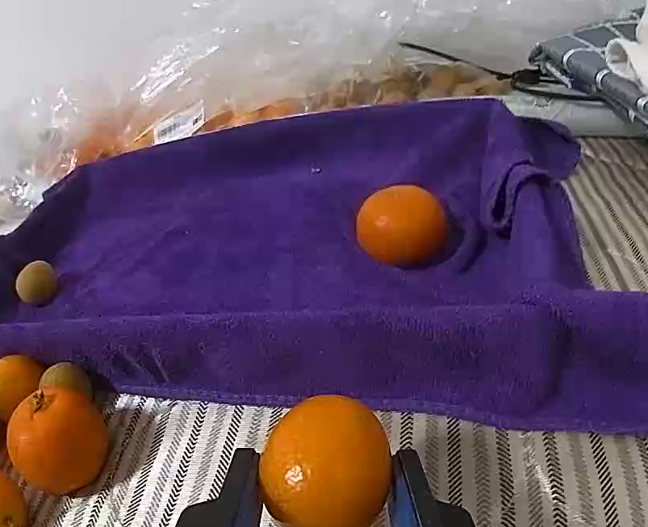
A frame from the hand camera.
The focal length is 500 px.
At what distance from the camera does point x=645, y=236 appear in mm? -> Around 210 millimeters
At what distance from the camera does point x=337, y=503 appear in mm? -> Around 94 millimeters
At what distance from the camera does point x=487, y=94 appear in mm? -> Around 359 millimeters
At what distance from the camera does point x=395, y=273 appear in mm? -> Around 213 millimeters
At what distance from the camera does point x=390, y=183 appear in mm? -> Around 279 millimeters
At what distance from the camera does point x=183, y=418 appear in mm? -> Around 182 millimeters
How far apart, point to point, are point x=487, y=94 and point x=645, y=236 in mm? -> Around 192 millimeters
